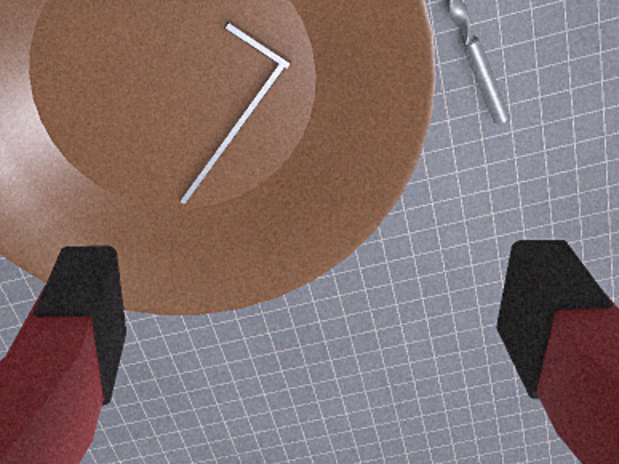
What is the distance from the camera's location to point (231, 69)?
0.275m

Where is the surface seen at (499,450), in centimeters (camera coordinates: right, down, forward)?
(10.5, 12.0, 40.9)

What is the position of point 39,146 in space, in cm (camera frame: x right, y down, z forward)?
(-11.4, -3.6, 28.4)

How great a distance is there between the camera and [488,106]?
11.52 inches

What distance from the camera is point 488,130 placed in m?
0.304

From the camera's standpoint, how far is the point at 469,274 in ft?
1.127

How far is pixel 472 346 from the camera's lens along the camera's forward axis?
1.206ft

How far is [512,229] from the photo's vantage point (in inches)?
13.07

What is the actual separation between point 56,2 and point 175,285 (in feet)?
0.427

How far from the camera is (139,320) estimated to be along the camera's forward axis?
0.343 m

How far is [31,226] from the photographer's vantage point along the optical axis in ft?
0.955
